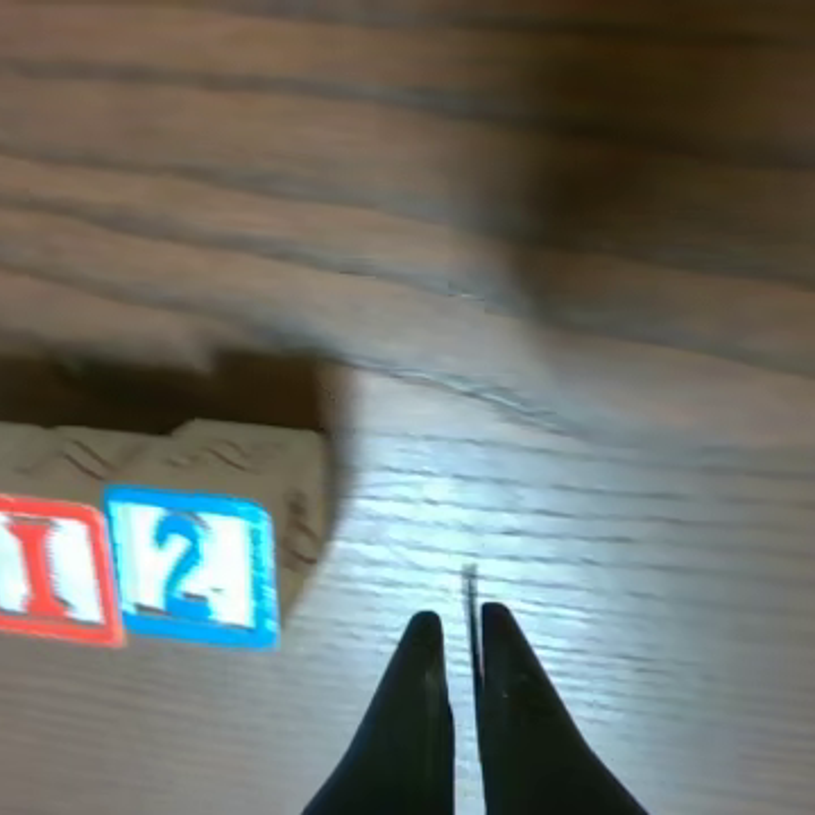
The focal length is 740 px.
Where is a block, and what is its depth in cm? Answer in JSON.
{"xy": [213, 499], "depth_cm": 12.0}
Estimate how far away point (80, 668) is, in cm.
17.9
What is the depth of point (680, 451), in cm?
13.5
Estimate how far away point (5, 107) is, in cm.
13.3
